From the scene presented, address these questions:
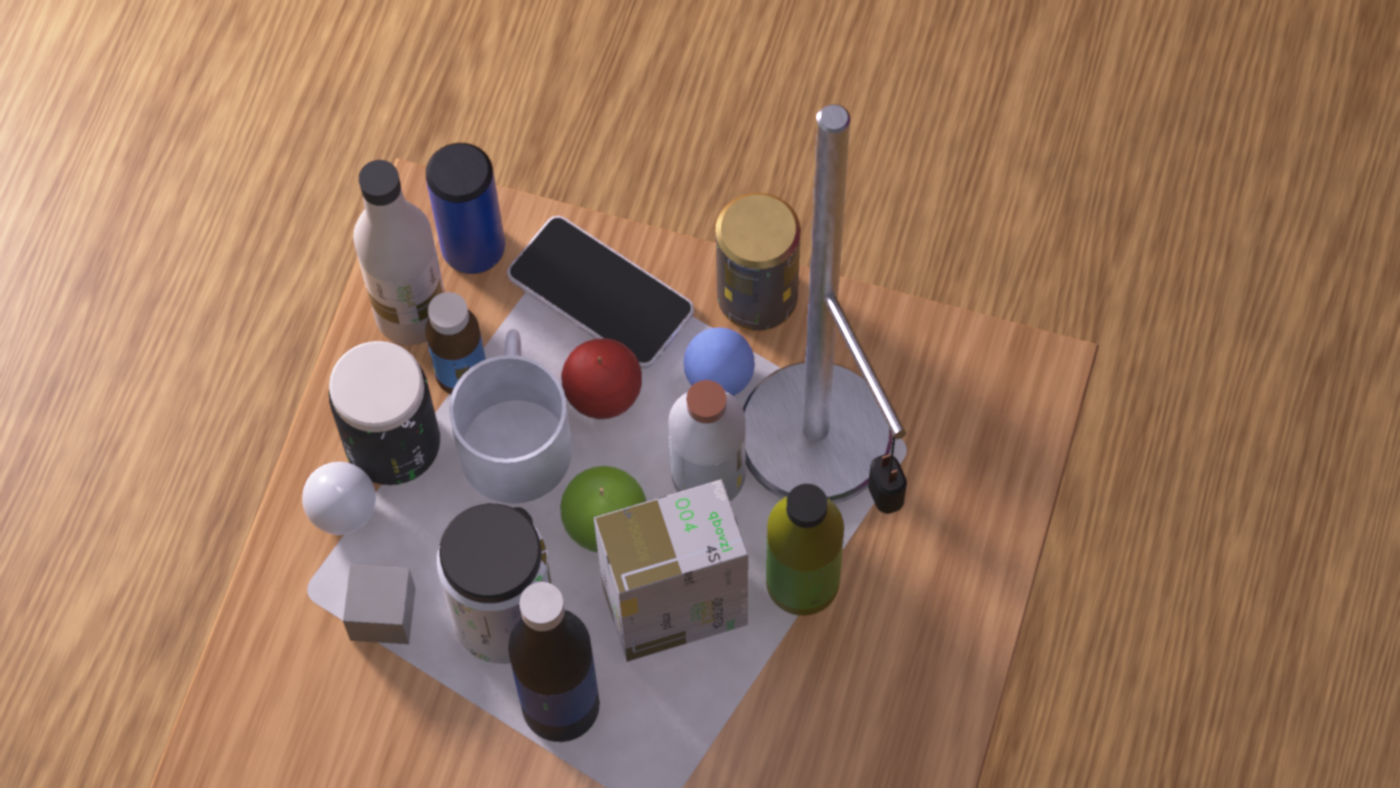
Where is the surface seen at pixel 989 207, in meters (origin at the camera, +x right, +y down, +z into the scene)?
(0.308, -0.199, 3.075)

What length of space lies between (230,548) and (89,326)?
0.299 metres

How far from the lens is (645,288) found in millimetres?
2342

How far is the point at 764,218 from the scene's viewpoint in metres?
2.240

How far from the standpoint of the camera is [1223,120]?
3.114 metres

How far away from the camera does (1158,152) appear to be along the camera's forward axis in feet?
10.168

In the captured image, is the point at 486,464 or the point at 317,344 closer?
the point at 486,464

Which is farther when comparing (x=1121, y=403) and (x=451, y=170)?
(x=1121, y=403)

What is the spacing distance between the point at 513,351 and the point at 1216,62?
3.893ft

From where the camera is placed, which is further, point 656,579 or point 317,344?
point 317,344

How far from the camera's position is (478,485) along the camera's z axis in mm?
2266

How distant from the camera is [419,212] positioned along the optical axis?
7.254 ft

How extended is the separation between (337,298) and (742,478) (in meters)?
0.899

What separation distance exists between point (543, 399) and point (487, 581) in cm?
23.7

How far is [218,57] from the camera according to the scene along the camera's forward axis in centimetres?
316.3

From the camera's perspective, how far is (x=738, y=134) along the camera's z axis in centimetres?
311.5

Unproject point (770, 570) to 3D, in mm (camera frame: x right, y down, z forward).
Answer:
(53, 134, 2190)
